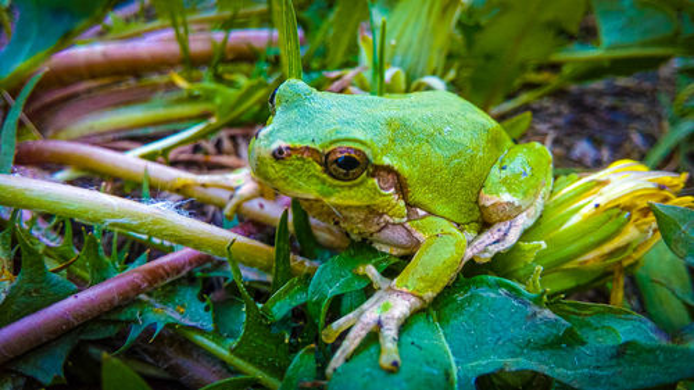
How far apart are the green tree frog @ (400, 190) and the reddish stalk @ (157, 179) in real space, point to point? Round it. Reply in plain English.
Approximately 0.03 m.
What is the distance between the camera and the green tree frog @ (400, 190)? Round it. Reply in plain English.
0.06 m, roughly.
